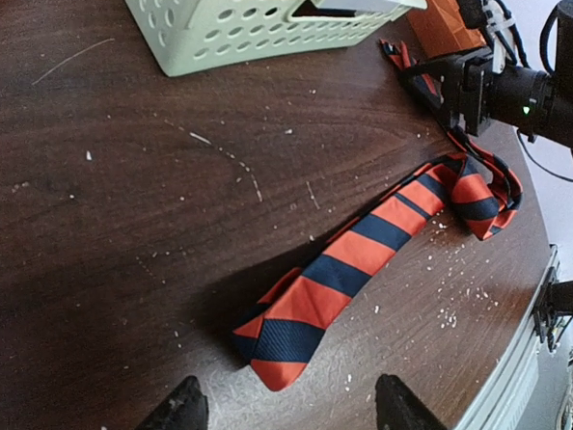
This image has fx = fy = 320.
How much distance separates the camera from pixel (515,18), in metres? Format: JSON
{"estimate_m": 0.524}
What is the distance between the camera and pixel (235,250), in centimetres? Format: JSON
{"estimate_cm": 16.4}
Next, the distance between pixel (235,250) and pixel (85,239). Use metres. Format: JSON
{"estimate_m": 0.075}
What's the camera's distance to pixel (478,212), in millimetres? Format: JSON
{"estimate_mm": 257}
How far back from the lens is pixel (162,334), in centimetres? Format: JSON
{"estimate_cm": 13.3}
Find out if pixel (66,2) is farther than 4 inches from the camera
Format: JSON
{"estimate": true}
